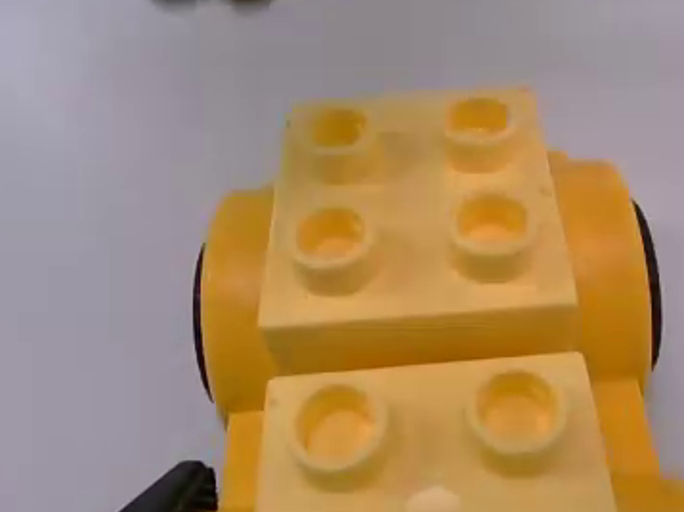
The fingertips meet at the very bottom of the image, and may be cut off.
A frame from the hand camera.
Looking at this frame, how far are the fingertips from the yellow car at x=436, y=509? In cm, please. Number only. 3.3
